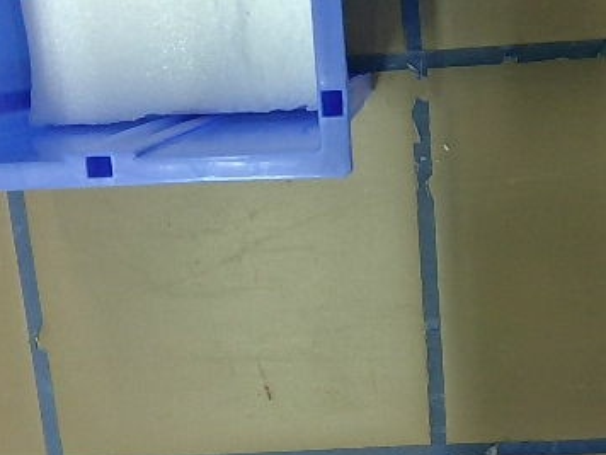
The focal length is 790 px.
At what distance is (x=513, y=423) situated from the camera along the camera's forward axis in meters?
0.477

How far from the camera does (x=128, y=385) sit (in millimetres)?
507

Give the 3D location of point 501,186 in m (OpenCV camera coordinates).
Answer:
(0.114, -0.023, 0.444)

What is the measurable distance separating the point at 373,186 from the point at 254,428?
0.170m

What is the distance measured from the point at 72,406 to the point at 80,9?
24.5 cm

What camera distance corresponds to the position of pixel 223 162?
32.0cm

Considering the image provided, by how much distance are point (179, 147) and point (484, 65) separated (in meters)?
0.183

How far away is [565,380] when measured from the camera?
1.528ft

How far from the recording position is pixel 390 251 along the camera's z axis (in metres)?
0.462

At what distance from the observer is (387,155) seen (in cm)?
44.9

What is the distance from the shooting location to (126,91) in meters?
0.427

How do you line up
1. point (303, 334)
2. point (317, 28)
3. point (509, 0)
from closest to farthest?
point (317, 28) → point (509, 0) → point (303, 334)

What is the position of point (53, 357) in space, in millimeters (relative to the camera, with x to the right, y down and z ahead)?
(-151, 79, 509)

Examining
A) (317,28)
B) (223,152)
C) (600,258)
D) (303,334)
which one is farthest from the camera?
(303,334)

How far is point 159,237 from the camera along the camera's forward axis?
0.481 metres

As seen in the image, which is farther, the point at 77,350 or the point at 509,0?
the point at 77,350

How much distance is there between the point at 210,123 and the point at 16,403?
0.770ft

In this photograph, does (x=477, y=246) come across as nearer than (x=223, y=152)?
No

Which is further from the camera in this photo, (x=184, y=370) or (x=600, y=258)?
(x=184, y=370)

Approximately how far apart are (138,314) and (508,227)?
228 millimetres

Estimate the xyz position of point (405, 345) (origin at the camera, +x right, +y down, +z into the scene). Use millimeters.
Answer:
(62, 71, 475)

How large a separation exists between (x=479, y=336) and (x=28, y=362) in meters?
0.277

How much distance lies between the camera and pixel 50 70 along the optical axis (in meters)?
0.430
